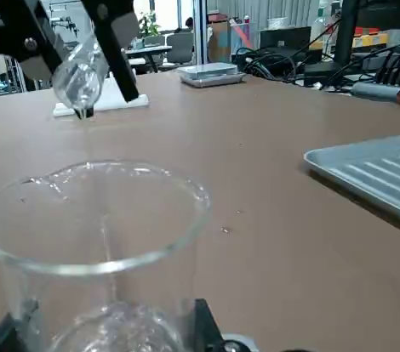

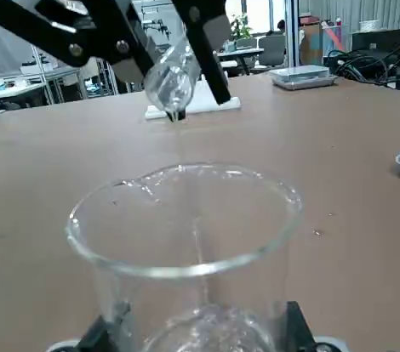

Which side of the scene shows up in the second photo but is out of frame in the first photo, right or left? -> left
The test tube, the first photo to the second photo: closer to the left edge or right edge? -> right edge
